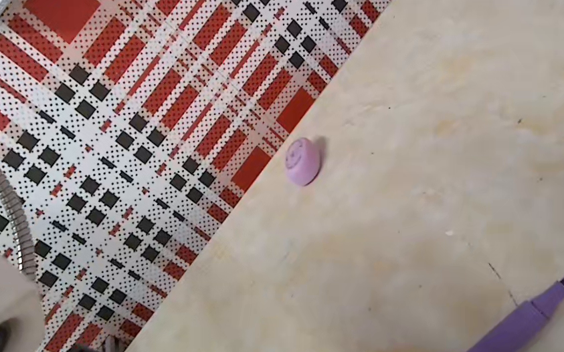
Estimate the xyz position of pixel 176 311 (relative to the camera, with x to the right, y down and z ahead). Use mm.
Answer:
(-142, 165, 594)

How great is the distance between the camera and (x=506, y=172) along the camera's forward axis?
0.36 meters

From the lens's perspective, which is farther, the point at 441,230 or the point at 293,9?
the point at 293,9

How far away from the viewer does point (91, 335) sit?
0.67m

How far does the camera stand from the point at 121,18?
0.58 m

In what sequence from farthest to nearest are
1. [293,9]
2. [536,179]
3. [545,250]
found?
[293,9]
[536,179]
[545,250]

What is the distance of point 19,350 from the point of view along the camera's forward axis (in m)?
0.12

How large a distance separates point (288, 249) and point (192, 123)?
0.857ft

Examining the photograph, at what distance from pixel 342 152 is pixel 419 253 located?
0.595ft

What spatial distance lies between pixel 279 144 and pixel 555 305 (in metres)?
0.49

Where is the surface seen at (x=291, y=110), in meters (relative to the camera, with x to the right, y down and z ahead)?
(0.012, -0.100, 0.720)

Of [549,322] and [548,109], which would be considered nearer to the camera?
[549,322]

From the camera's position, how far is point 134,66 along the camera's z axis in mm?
605

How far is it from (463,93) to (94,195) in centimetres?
48.8

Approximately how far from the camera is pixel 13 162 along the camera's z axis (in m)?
0.57

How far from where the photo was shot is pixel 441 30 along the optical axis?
20.59 inches

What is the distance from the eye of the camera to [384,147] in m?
0.48

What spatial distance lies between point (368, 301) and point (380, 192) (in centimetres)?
10.5

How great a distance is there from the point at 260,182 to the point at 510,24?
13.44 inches

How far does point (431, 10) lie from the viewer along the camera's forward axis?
562 mm

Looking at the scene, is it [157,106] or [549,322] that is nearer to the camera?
[549,322]

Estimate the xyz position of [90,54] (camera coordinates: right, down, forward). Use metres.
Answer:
(-0.261, -0.155, 0.577)

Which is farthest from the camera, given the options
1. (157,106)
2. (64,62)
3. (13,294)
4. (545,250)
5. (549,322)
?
(157,106)
